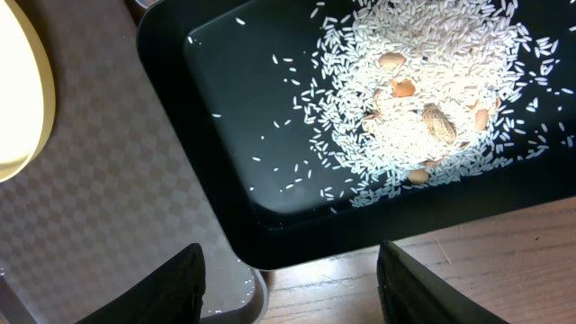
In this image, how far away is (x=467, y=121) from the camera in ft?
0.627

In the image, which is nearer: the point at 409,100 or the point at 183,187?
the point at 409,100

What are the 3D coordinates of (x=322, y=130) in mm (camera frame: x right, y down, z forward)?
(27, -22, 212)

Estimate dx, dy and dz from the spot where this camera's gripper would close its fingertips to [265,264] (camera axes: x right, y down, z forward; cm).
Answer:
(-1.4, 4.0, 11.6)

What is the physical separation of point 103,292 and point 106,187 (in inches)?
4.75

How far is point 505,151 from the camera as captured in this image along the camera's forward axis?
0.646 feet

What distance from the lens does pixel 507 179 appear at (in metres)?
0.194

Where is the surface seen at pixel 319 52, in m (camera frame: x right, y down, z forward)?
(0.023, -0.073, 0.198)

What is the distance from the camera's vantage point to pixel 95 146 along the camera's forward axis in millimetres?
249

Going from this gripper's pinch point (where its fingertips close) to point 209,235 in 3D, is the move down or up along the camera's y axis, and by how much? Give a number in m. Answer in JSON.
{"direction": "down", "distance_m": 0.031}

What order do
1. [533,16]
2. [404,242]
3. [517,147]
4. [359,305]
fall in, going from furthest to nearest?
[359,305]
[404,242]
[517,147]
[533,16]

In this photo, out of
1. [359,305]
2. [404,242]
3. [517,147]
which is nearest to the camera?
[517,147]

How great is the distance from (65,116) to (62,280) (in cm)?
17.7

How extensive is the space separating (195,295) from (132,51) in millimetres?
201

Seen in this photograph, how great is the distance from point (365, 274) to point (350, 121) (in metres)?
0.132

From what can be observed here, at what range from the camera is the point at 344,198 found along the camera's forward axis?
0.740 ft

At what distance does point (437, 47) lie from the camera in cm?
18.3

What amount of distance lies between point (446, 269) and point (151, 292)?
238 mm

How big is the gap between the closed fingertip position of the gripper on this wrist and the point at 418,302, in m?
0.042

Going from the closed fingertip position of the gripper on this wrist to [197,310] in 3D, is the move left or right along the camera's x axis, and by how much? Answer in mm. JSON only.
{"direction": "left", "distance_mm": 26}

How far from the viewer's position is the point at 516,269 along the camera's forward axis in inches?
8.76

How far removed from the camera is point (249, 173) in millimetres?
232

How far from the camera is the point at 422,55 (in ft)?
0.607

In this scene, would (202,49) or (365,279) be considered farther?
(365,279)

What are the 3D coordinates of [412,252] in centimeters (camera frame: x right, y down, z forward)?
(10.2, 7.4, 23.3)

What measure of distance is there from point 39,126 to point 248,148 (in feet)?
0.567

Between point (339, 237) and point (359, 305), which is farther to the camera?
point (359, 305)
